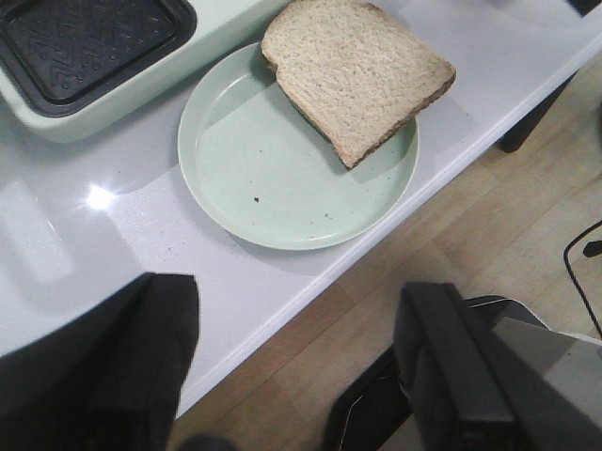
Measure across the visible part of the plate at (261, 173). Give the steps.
Real size ~ 17.6 cm
Opposite edges: (185, 109), (389, 209)
Apparent size = sqrt((389 - 185)**2 + (209 - 109)**2) = 227 px
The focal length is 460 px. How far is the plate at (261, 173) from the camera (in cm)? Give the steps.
Distance from the camera = focal length * real size / apparent size = 460 * 17.6 / 227 = 35.7 cm
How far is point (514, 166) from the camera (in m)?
1.212
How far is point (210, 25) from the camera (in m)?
0.345
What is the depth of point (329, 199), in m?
0.354
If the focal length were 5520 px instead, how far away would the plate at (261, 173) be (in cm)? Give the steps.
Distance from the camera = focal length * real size / apparent size = 5520 * 17.6 / 227 = 428.0 cm
